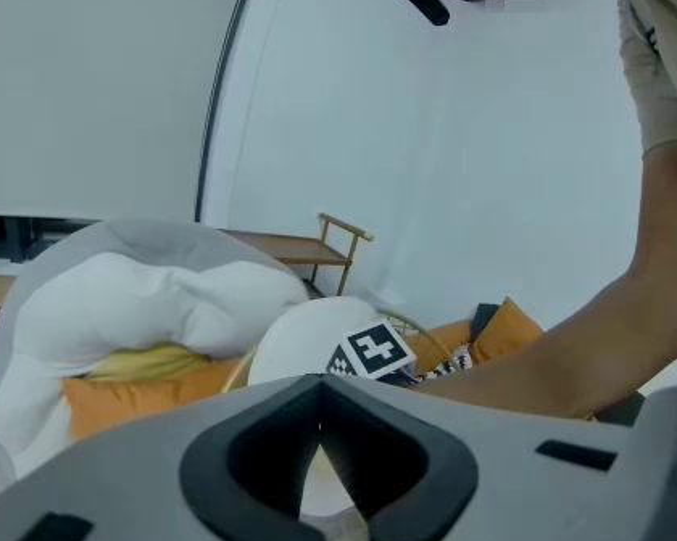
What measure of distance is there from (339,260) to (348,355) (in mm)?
710

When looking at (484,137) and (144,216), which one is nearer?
(144,216)

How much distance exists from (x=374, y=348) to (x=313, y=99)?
3.477ft

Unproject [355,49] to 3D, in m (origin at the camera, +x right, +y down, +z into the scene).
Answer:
(0.101, -1.031, 0.879)

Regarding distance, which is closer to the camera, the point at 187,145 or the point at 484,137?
the point at 187,145

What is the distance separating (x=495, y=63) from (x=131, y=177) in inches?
72.43

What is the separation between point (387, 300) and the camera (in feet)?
5.143

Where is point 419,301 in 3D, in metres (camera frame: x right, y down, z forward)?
(0.480, 0.188, 1.411)

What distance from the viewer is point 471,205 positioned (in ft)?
3.735

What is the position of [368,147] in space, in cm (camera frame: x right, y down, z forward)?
(16.1, -62.8, 115.0)

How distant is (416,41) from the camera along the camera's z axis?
1001 mm

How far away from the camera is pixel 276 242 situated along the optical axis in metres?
0.966

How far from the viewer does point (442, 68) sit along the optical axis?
3.641ft

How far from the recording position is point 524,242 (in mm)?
962

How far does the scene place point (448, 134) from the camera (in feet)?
3.849

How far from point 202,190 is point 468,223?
4.173 ft

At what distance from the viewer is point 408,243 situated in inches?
56.79

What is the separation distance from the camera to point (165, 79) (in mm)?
667

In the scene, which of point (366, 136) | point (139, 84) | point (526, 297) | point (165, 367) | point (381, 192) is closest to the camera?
point (165, 367)

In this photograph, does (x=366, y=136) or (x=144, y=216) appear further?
(x=366, y=136)

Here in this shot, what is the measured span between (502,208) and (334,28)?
113.4 centimetres

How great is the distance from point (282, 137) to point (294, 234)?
0.451 m

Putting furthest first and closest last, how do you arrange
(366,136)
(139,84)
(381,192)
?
1. (381,192)
2. (366,136)
3. (139,84)
